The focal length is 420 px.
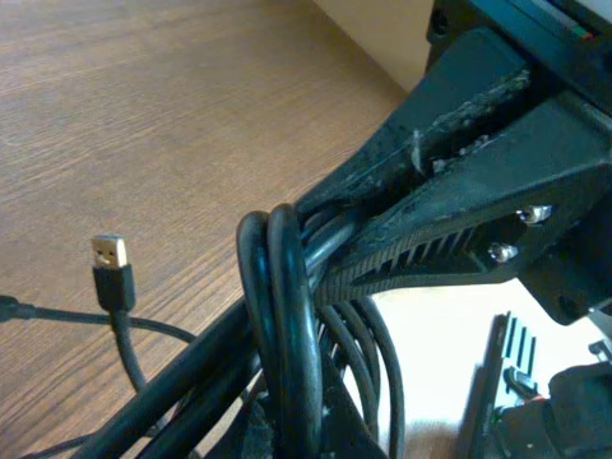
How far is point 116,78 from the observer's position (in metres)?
0.48

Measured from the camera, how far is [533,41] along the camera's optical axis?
10.5cm

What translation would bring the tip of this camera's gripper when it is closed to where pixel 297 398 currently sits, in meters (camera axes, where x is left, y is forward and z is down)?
(0.001, -0.026, -0.006)

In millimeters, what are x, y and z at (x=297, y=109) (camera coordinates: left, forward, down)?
(13, 631, -184)

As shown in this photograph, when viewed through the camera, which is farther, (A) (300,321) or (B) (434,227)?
(B) (434,227)

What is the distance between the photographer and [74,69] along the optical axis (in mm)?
451

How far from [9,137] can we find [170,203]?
0.15 metres

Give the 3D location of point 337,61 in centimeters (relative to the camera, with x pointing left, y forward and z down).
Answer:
(-5.9, 78.3, -31.8)

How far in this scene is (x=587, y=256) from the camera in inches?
4.92

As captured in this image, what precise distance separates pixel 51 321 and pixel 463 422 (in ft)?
1.42

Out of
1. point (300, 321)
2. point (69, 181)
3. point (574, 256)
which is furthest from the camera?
point (69, 181)

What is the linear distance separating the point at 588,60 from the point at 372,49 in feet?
2.78

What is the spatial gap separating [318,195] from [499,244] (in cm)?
5.8

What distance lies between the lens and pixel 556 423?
0.39 metres

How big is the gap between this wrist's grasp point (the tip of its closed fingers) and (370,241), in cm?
3.5

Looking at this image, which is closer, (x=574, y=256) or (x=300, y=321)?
(x=300, y=321)

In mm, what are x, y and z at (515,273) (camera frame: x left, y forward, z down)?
(-67, 132, 14)

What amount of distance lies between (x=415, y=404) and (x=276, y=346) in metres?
0.43

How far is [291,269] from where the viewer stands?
0.257 ft

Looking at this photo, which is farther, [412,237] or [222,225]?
[222,225]

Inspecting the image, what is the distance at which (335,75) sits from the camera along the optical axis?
0.75 meters

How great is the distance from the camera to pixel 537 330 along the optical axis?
0.64m

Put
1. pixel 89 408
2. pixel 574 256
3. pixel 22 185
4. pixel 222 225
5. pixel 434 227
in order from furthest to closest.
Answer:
1. pixel 222 225
2. pixel 22 185
3. pixel 89 408
4. pixel 574 256
5. pixel 434 227

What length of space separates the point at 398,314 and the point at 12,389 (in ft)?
1.28

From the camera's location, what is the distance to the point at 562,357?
0.64 meters

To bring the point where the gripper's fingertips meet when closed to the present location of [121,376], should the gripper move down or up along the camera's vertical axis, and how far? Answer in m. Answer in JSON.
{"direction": "down", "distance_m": 0.080}

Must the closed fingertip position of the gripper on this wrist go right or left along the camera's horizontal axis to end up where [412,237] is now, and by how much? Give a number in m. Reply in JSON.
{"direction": "right", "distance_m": 0.026}
